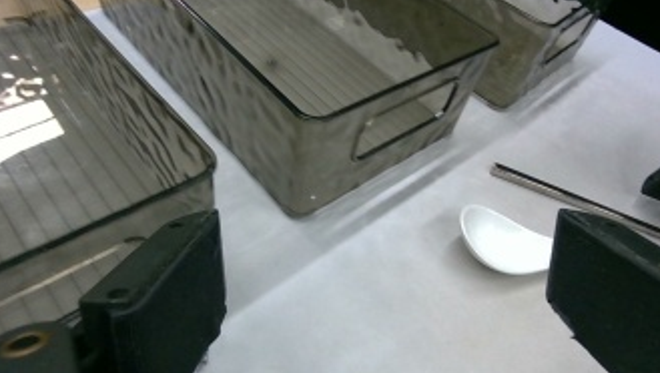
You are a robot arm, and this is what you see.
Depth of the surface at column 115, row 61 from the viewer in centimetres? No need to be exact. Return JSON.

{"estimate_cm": 21}

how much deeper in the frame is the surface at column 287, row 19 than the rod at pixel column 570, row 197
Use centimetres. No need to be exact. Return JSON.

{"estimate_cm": 9}

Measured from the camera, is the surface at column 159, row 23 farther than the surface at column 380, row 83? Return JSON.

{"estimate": false}

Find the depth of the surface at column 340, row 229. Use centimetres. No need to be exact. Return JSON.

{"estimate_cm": 25}

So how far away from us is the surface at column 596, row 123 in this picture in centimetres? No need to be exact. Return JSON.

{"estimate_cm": 36}

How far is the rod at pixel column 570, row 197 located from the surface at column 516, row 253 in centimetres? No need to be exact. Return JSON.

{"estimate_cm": 8}

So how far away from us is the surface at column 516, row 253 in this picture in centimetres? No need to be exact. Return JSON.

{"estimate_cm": 25}

